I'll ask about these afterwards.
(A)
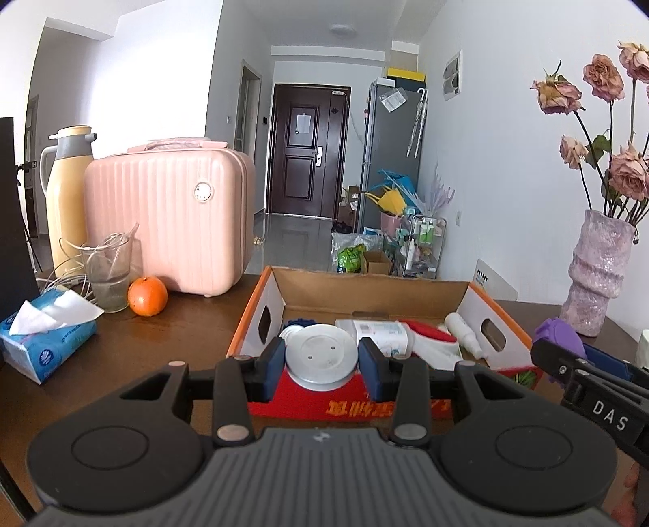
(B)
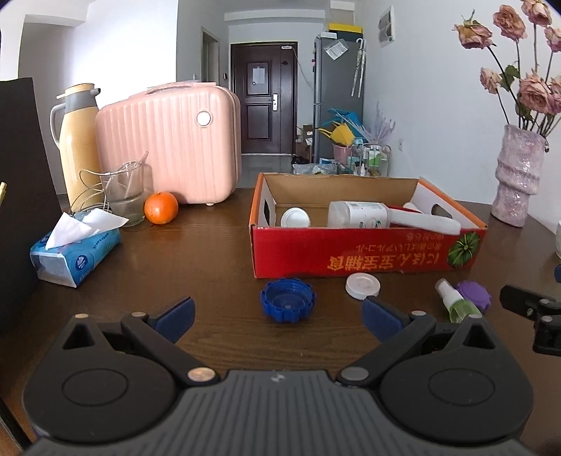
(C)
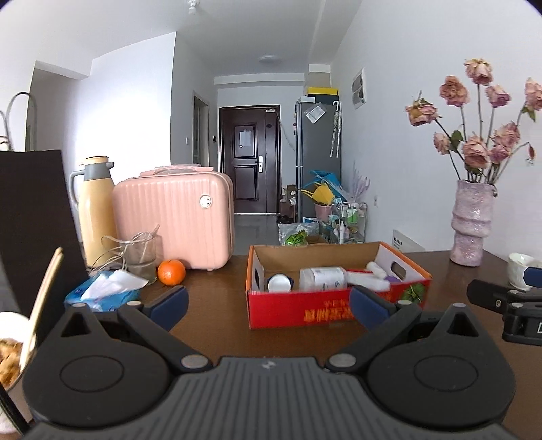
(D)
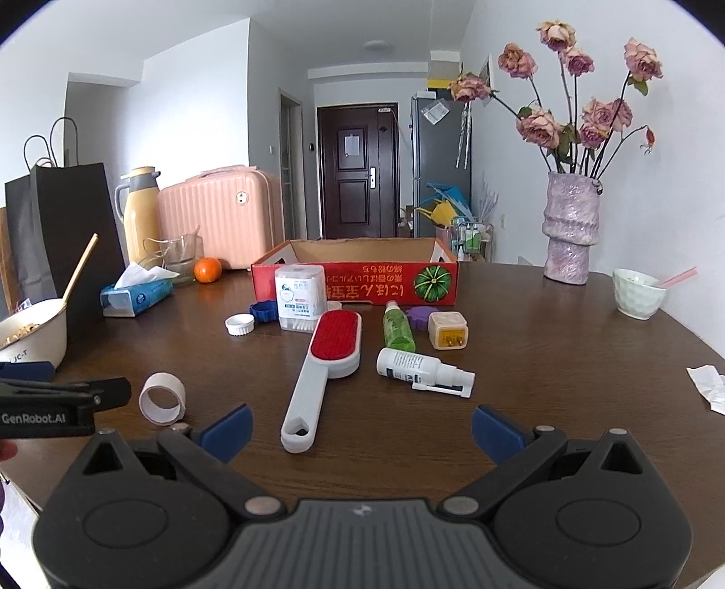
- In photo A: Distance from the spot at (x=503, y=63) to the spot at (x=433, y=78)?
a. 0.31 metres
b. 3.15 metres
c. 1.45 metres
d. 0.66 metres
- c. 1.45 metres
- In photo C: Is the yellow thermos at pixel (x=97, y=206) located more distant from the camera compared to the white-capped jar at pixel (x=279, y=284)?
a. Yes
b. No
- a. Yes
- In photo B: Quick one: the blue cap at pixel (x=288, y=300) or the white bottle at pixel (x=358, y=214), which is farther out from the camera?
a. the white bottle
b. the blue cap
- a. the white bottle
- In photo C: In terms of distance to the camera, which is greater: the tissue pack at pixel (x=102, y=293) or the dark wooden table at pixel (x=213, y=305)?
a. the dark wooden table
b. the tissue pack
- a. the dark wooden table
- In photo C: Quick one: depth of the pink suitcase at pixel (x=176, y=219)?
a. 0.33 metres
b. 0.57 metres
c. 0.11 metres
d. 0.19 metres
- b. 0.57 metres
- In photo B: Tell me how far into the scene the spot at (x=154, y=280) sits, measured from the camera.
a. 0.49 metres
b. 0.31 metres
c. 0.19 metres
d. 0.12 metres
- b. 0.31 metres
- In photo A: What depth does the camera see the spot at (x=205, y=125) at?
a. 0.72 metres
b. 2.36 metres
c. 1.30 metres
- b. 2.36 metres
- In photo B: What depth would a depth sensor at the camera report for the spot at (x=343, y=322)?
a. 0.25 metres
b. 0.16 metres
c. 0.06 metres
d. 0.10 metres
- a. 0.25 metres
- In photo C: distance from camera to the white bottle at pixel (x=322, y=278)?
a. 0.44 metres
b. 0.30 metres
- a. 0.44 metres
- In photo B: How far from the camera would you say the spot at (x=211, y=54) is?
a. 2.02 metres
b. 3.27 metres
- b. 3.27 metres
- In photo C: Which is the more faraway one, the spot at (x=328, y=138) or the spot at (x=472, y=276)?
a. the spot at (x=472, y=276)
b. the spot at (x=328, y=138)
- b. the spot at (x=328, y=138)
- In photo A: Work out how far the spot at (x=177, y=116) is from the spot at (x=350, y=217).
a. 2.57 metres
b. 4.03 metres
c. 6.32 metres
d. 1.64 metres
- a. 2.57 metres
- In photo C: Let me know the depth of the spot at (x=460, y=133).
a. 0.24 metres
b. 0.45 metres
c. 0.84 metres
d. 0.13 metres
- b. 0.45 metres
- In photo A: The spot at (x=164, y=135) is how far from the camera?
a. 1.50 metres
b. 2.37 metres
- b. 2.37 metres
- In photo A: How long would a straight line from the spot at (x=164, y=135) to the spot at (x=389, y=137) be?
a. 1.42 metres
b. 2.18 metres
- b. 2.18 metres
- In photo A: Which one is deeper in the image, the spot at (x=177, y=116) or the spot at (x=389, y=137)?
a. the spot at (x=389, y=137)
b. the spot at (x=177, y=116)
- a. the spot at (x=389, y=137)
